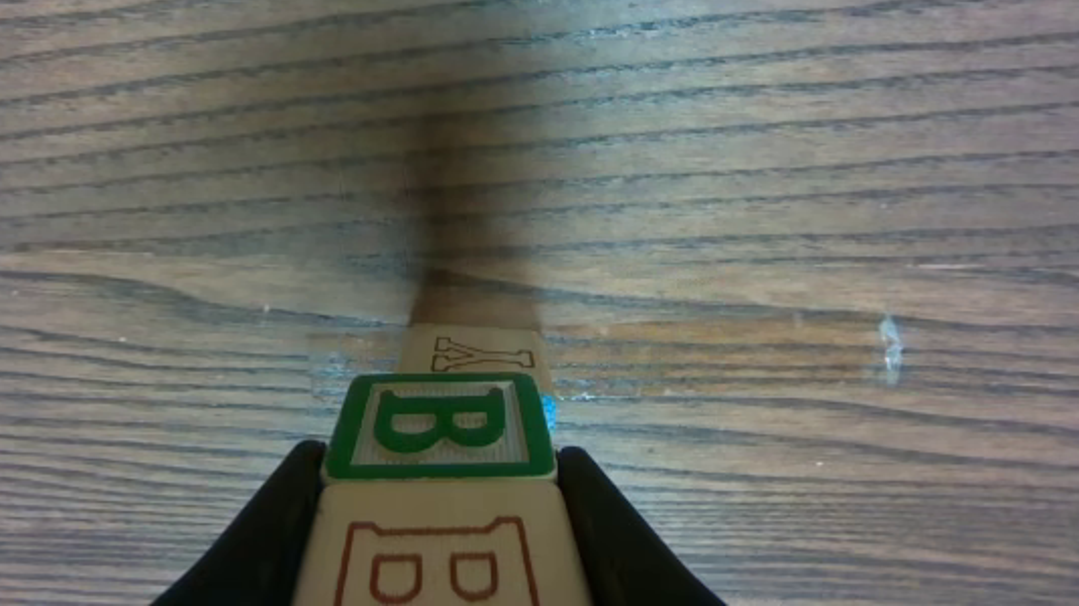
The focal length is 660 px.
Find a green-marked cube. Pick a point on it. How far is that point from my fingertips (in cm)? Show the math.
Where the fingertips would meet: pixel (459, 480), depth ~ 9.5 cm
Green-marked cube: pixel (429, 425), depth ~ 9.1 cm
Ahead = object depth - fingertip depth = 9.1 - 9.5 = -0.4 cm
Right of the fingertips ~ -0.4 cm
Down from the fingertips ~ -0.9 cm
Distance = sqrt(ahead**2 + right**2 + down**2) = sqrt((-0.4)**2 + (-0.4)**2 + (-0.9)**2) = 1.1 cm
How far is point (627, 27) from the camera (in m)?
0.129
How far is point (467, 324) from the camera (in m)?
0.145
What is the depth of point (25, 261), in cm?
14.4
